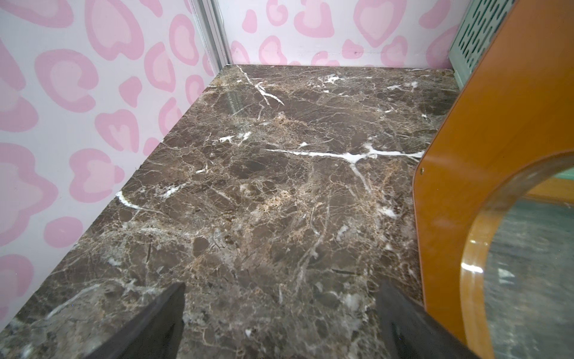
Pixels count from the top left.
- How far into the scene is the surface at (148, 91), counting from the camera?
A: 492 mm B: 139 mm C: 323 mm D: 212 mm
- C: 323 mm
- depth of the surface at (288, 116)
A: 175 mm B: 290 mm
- B: 290 mm
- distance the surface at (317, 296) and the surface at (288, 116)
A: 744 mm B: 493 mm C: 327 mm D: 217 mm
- D: 217 mm
